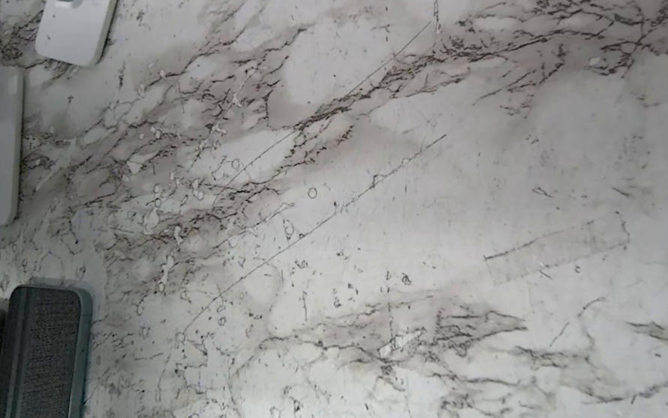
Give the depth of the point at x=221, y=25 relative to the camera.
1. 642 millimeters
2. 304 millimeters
2
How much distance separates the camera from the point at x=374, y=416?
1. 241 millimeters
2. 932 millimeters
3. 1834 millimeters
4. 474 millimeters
1
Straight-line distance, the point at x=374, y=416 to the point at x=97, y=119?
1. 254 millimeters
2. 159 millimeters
1
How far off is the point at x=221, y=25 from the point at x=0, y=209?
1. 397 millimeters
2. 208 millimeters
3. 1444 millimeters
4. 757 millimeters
2
